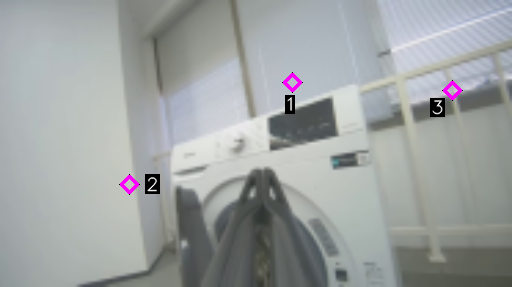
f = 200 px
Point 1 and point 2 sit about 52.0 inches from each other.
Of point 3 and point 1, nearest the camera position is point 3.
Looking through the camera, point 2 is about 53.6 inches away.
